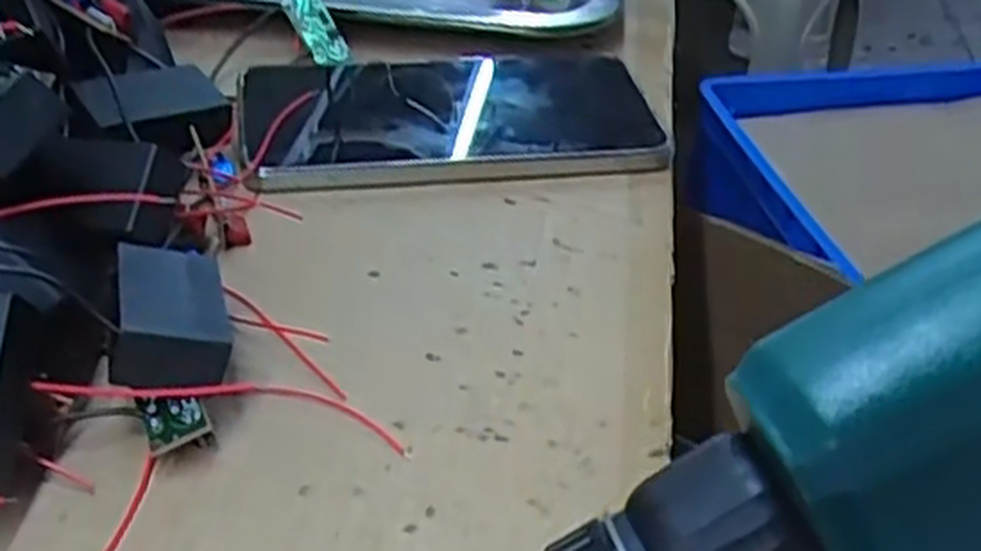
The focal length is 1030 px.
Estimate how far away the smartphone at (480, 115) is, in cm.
41.1
